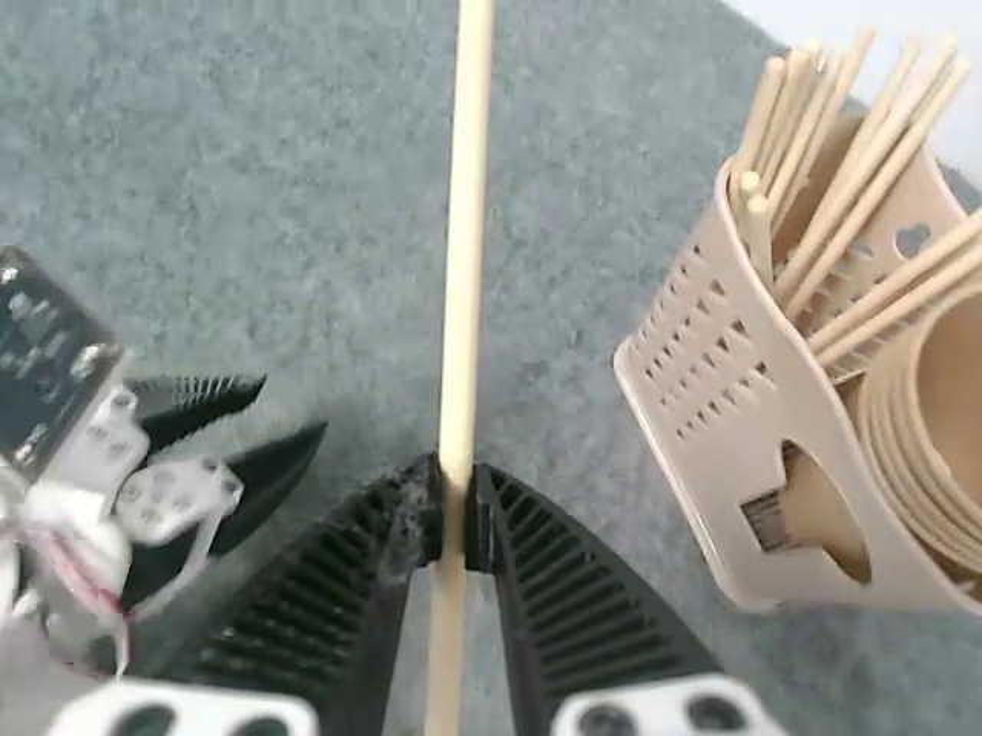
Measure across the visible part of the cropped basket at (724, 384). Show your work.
Real size ≈ 14.2 cm
Edge pixels: (692, 231), (875, 606)
Size in the image = sqrt((875 - 692)^2 + (606 - 231)^2) = 417 px
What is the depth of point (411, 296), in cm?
37.0
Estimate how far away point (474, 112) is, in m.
0.128
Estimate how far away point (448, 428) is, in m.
0.131
